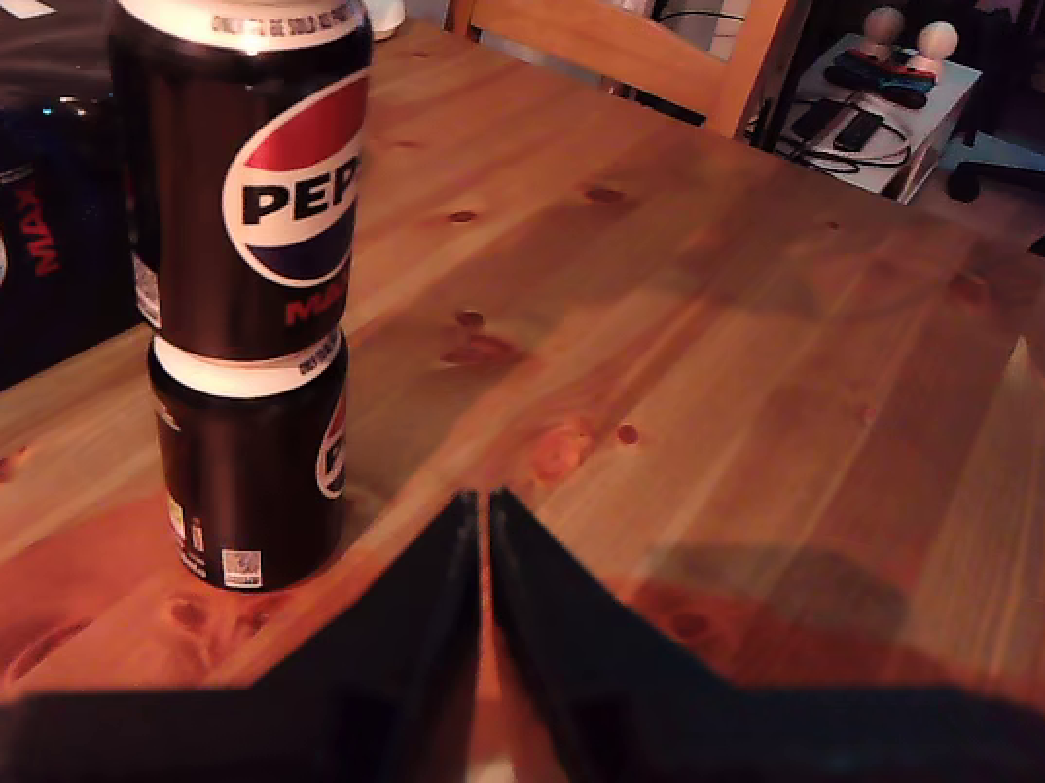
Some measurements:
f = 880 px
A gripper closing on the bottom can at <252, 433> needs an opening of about 0.060 meters.
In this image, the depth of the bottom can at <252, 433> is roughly 0.278 meters.
